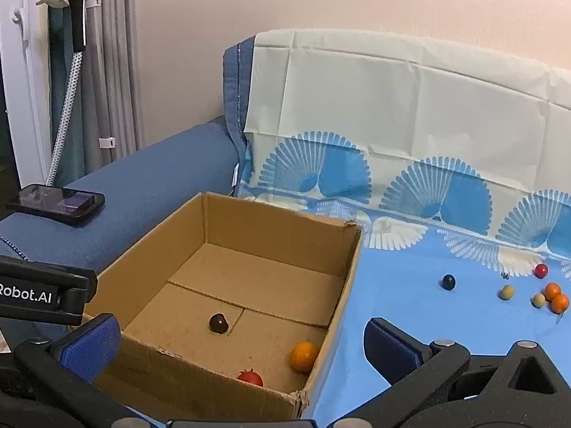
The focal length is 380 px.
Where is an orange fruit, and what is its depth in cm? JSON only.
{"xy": [303, 354], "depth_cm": 43.3}
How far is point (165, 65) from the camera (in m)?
1.139
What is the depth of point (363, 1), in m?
0.810
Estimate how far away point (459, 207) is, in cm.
75.6
